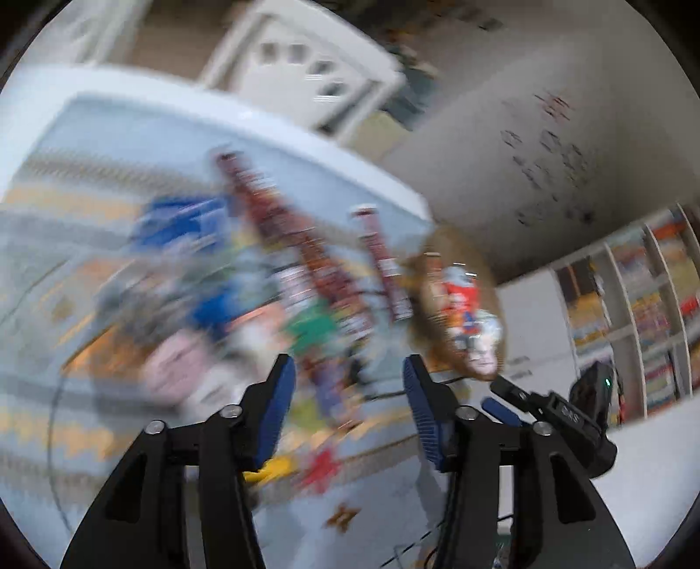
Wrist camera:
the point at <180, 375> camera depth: 14.6 centimeters
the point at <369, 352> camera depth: 30.4 centimeters
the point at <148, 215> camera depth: 15.9 centimeters
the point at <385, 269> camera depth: 34.9 centimeters
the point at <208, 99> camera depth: 26.6 centimeters
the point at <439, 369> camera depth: 38.8 centimeters
